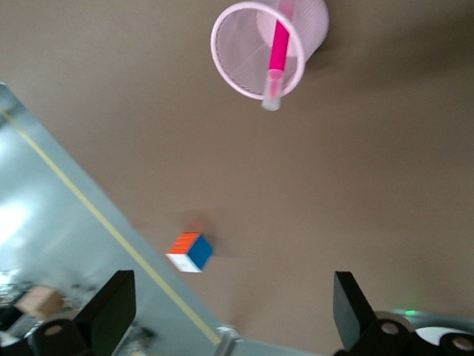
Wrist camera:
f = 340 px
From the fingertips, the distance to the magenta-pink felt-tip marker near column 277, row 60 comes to 184 millimetres.
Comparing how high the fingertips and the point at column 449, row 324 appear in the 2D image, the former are higher.
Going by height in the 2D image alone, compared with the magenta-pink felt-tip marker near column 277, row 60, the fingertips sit lower.
